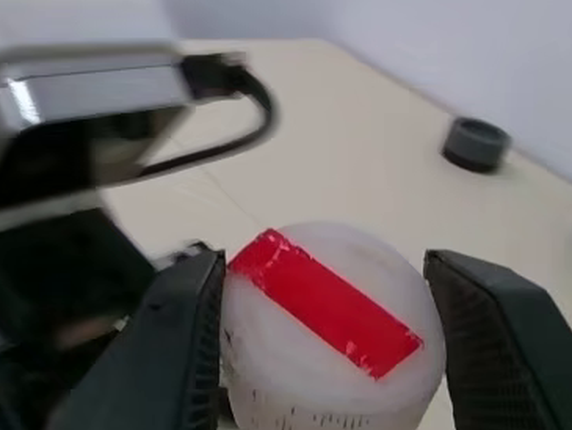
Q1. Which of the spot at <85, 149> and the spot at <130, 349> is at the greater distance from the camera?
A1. the spot at <85, 149>

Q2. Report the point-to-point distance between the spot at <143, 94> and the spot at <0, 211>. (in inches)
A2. 2in

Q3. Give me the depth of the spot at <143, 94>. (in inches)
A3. 5in

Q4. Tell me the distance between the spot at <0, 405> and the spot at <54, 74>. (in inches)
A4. 3in

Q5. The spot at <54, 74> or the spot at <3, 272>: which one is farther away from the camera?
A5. the spot at <3, 272>

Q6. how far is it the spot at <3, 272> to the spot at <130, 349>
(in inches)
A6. 3in

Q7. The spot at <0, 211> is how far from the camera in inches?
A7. 5in

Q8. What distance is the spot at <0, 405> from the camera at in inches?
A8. 5in

